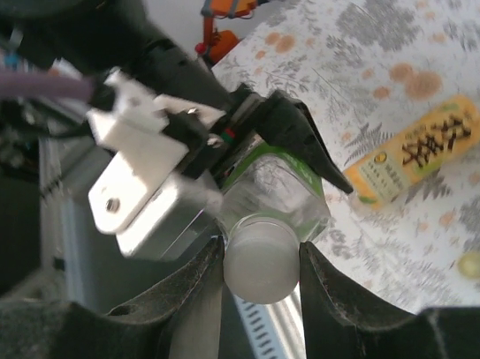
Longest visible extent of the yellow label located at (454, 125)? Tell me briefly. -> Best guess, 15.3 cm.
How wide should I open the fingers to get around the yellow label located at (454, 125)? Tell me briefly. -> About 5.7 cm across.
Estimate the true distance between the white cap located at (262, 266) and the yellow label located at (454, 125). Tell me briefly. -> It's about 33.5 cm.
